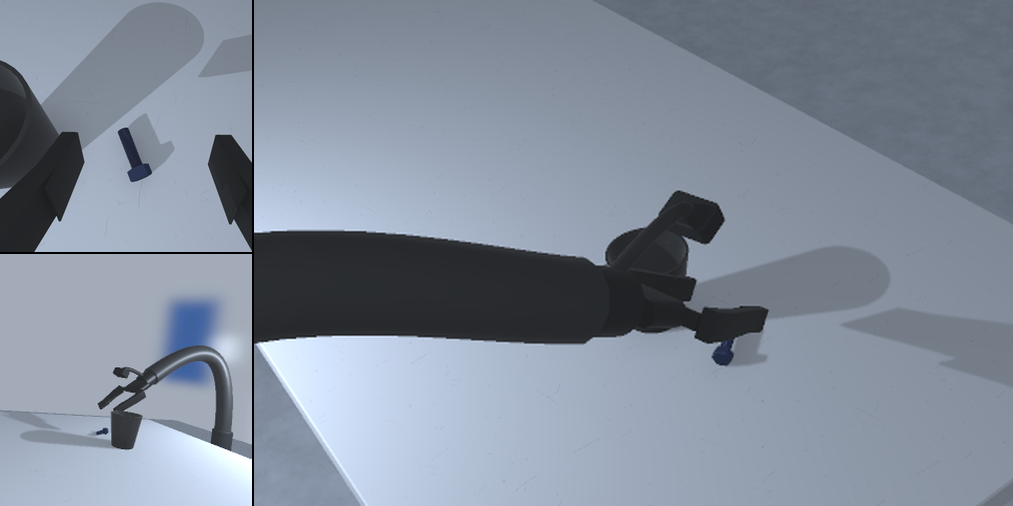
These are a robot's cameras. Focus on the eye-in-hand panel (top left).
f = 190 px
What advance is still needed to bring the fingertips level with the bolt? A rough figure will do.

Approximately 4 cm

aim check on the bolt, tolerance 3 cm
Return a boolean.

False

